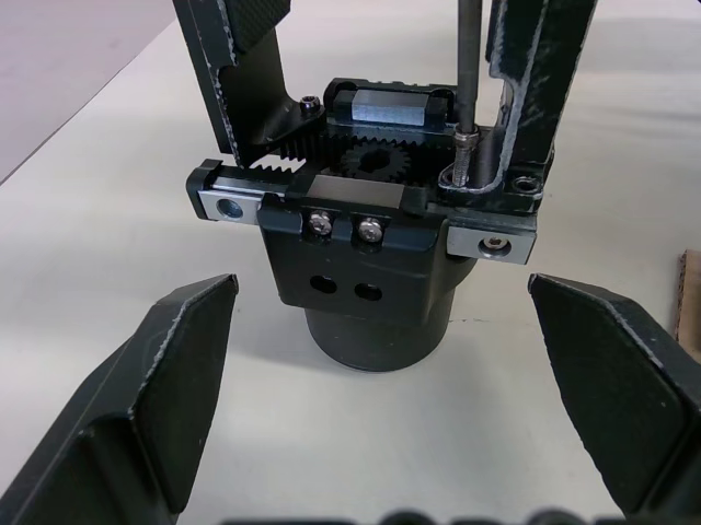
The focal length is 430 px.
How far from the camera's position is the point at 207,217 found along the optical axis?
0.104 meters

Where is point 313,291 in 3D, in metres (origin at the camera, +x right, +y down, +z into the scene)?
(-0.007, 0.006, 0.096)

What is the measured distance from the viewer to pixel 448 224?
8.3cm

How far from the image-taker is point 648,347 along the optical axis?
2.58 inches

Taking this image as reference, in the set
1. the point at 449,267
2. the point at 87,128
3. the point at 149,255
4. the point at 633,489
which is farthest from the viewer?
the point at 87,128

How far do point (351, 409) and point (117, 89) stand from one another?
0.240 m

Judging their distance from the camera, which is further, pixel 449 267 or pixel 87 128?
pixel 87 128

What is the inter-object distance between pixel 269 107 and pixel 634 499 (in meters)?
0.103

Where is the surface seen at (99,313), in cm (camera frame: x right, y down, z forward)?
(-8.2, 1.6, 14.2)

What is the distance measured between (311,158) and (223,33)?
0.138ft

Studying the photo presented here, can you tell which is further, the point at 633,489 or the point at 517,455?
the point at 517,455

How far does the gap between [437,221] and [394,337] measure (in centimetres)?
4.4

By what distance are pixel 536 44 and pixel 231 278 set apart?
0.239 ft

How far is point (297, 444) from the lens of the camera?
112 millimetres

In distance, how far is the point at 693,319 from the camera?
12.6 centimetres

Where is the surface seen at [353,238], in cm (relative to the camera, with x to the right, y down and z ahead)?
(0.1, -0.5, 8.2)

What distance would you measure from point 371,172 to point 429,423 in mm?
67

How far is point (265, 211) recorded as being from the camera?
84mm

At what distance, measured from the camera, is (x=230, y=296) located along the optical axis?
96mm

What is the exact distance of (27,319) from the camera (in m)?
0.142

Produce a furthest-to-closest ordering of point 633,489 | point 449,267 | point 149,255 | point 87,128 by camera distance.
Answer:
point 87,128 > point 149,255 > point 449,267 > point 633,489

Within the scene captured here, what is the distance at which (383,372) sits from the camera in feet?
0.411
